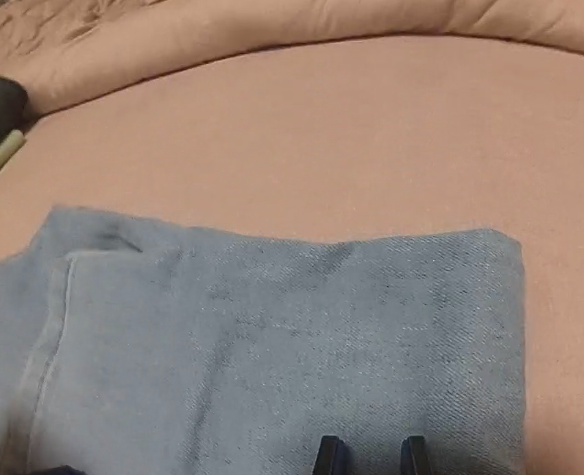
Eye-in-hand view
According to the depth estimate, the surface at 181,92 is 0.384 metres from the camera.
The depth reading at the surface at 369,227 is 0.183 metres.
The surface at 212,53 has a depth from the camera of 0.418 metres.
